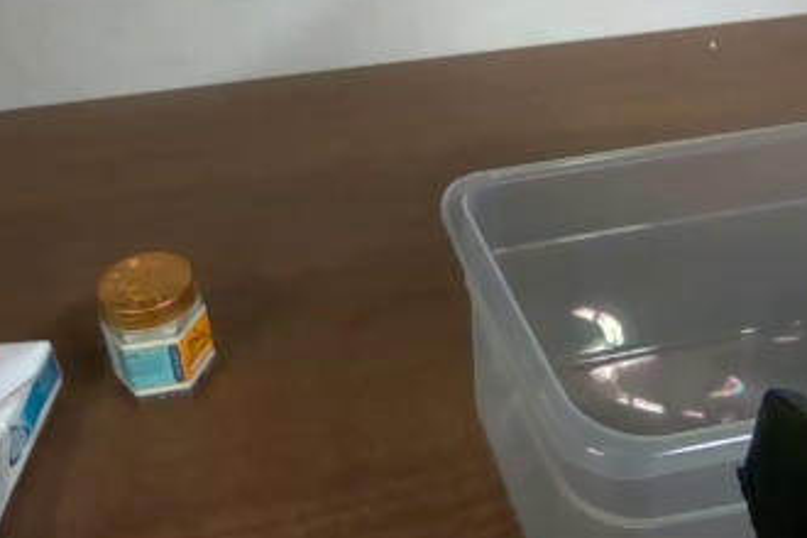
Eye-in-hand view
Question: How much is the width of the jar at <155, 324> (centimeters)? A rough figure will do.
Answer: 4 centimetres

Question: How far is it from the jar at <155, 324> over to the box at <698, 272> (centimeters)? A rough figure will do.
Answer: 22 centimetres

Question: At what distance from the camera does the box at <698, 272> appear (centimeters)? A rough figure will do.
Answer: 32 centimetres

